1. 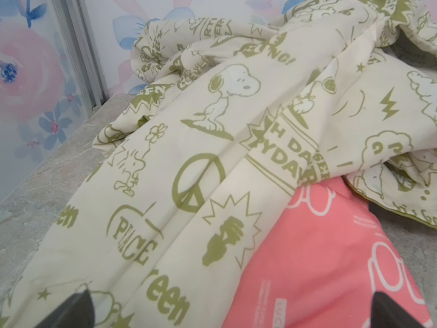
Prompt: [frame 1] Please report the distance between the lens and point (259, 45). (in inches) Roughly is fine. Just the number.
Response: 8

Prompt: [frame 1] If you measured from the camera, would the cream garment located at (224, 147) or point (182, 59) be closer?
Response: cream garment located at (224, 147)

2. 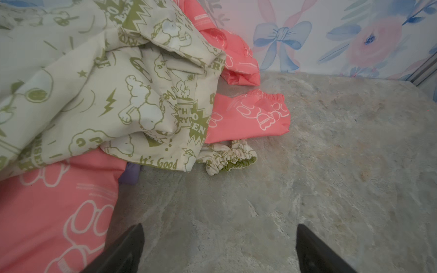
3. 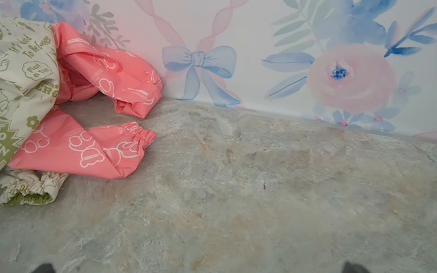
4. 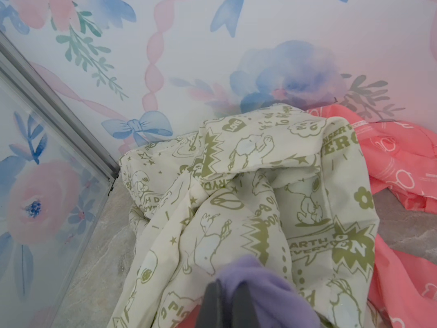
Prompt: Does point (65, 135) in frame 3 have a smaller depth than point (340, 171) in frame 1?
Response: Nope

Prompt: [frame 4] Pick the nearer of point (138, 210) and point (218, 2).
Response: point (218, 2)

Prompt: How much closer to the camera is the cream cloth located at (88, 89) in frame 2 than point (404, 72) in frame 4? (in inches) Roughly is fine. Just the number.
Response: 7

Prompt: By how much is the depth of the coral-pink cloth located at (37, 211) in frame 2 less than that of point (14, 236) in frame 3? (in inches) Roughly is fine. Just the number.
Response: 9

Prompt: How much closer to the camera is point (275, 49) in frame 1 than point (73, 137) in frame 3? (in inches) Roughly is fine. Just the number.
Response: 9

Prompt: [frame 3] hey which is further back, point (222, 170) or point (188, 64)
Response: point (188, 64)

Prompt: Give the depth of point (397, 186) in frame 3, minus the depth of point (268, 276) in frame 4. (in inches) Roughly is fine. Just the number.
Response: 15

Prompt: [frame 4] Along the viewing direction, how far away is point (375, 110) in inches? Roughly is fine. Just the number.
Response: 15

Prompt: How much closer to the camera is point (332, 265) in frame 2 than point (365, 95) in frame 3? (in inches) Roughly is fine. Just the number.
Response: 19

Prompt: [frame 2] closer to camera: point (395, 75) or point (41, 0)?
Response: point (41, 0)

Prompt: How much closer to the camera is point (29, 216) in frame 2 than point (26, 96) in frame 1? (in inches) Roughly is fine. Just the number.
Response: 10

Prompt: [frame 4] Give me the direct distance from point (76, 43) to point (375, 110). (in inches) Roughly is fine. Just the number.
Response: 17

